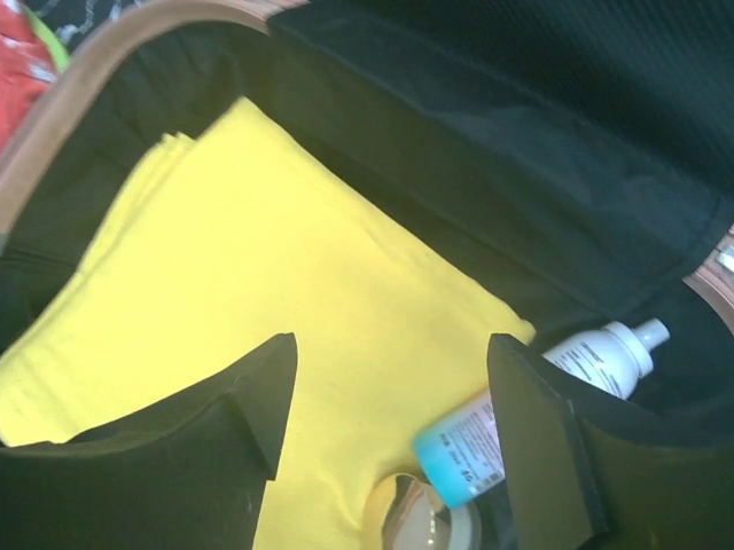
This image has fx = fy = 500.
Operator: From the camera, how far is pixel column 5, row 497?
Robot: Approximately 46 mm
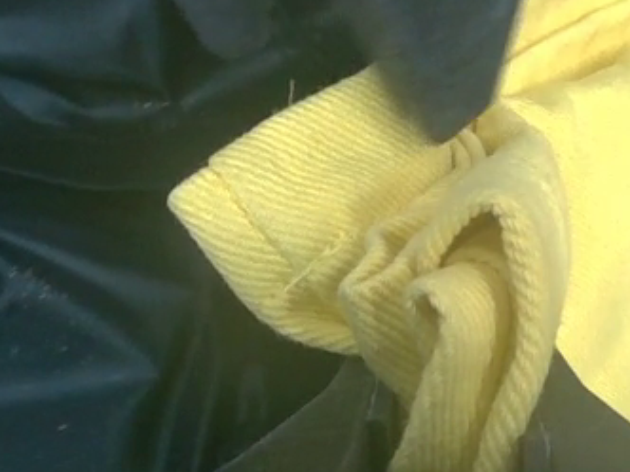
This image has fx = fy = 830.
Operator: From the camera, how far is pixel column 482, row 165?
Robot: Approximately 123 mm
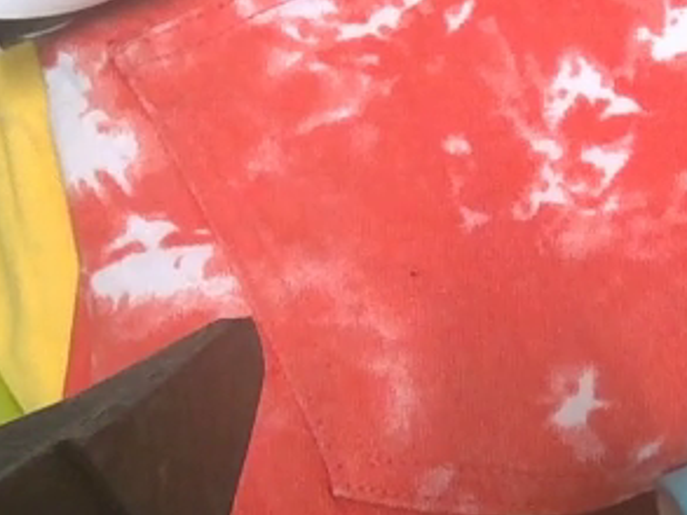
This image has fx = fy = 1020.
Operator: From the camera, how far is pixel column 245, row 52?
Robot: Approximately 255 mm
